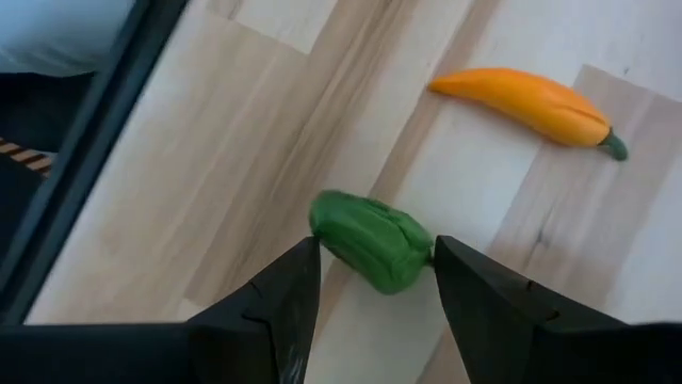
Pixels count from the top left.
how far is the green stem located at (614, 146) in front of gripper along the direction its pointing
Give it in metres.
0.010 m
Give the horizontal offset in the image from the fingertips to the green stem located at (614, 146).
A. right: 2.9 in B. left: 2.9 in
A
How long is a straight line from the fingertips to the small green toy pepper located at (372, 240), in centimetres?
1.3 cm
